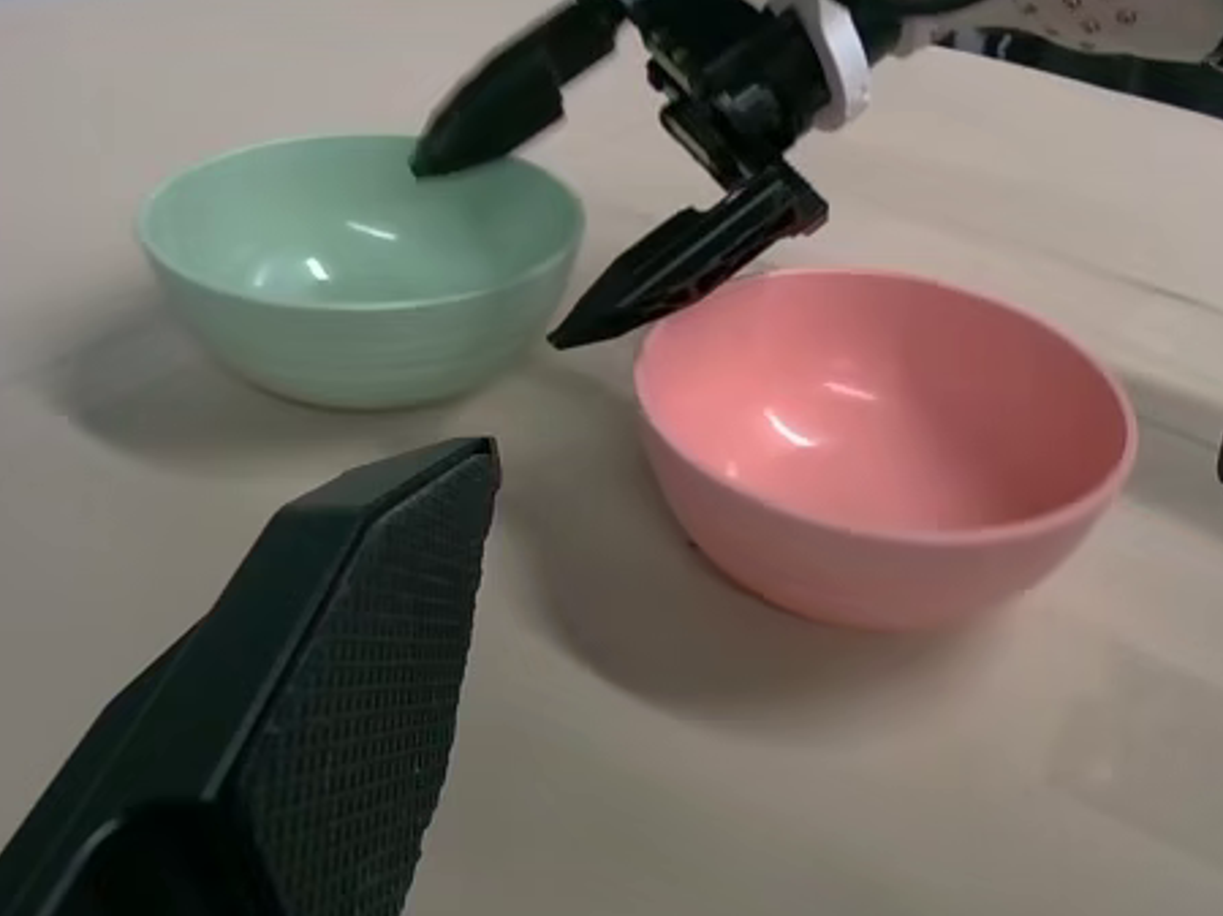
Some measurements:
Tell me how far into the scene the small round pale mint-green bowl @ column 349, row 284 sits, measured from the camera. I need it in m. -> Roughly 0.375 meters
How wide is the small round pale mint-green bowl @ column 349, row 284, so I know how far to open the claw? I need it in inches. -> Roughly 4.5 inches
